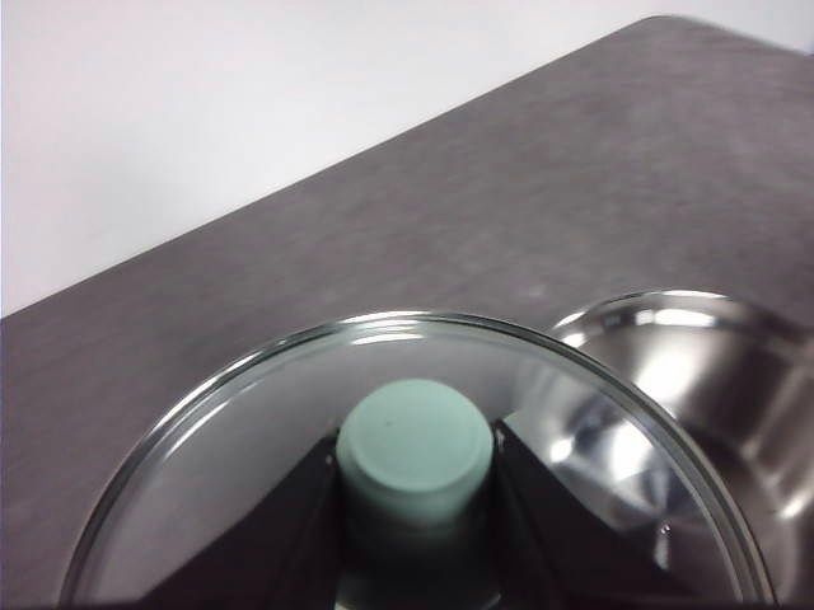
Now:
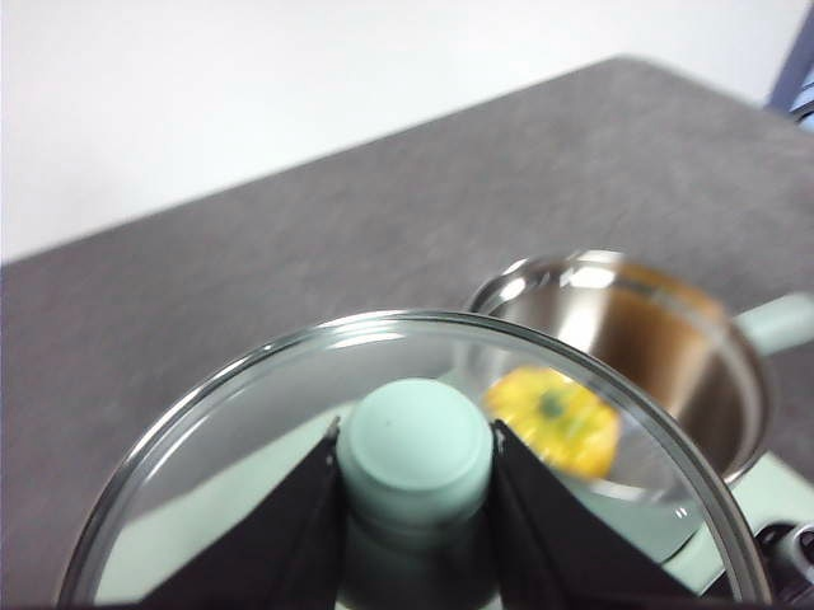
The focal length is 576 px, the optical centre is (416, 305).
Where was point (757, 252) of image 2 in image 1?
out of view
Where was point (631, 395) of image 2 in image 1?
moved
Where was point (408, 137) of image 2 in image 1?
[430, 132]
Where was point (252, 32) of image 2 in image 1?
[249, 35]
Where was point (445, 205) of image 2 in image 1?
[478, 208]
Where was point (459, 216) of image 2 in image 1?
[495, 221]
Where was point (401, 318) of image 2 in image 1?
moved
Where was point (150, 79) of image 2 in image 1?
[141, 101]
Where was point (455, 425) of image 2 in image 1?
moved
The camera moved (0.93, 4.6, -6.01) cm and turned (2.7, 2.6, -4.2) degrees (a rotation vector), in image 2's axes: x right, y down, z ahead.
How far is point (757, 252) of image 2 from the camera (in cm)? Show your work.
Match in image 1: out of view, so can't triangulate
Depth by eye ≈ 59.5 cm
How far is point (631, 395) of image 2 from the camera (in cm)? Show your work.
Match in image 1: it moved, so can't triangulate
Depth by eye ≈ 16.7 cm
